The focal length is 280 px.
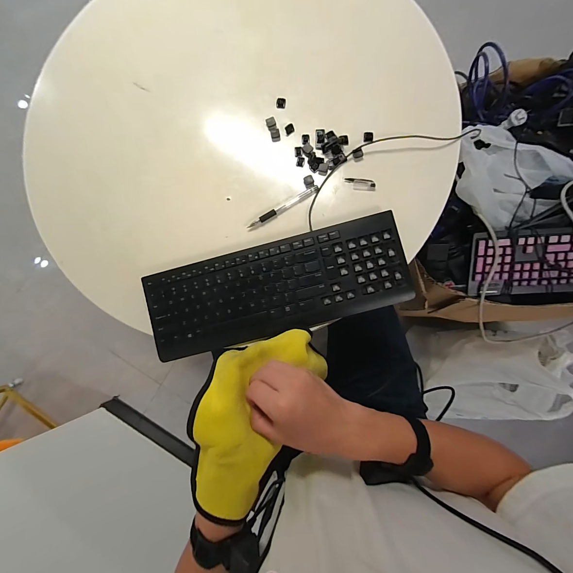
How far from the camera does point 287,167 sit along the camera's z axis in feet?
1.606

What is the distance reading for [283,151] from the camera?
0.493 meters

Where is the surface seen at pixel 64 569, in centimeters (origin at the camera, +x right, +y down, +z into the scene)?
(-51.7, 66.0, 66.1)

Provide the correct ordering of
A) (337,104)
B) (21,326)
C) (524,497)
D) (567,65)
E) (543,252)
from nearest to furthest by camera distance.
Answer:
(524,497)
(337,104)
(543,252)
(567,65)
(21,326)

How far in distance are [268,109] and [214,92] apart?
0.110m

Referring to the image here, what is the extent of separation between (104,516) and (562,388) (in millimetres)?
1201

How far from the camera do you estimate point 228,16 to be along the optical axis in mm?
551

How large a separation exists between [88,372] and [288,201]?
1.205m

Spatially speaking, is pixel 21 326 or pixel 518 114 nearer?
pixel 518 114

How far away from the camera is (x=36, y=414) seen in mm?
1118

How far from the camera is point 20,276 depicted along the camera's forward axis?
125.9cm

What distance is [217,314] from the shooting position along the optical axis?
45.4 cm

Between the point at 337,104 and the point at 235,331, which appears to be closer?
the point at 235,331

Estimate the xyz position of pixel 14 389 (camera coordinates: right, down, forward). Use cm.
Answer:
(-112.8, 42.8, 117.7)

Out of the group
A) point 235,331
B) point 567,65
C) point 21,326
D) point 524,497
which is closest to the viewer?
point 524,497

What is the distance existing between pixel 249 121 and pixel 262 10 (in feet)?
0.816

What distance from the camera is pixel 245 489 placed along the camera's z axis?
0.353m

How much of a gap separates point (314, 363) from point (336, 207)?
0.257 m

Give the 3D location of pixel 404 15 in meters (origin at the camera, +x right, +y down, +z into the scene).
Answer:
(0.210, -0.483, 0.505)

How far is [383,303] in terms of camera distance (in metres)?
0.447

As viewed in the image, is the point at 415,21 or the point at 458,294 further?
the point at 458,294

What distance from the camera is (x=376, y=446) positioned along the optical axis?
13.20 inches

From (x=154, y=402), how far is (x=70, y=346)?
0.441 metres
